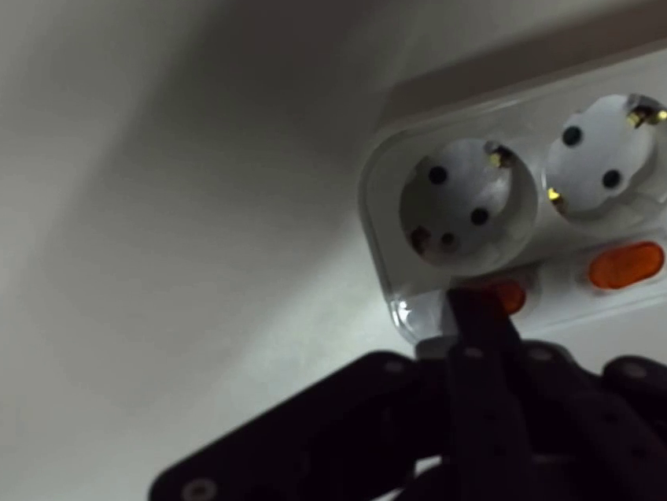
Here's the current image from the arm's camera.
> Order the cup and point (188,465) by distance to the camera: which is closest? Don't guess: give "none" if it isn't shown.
none
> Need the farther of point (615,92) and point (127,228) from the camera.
Point (127,228).
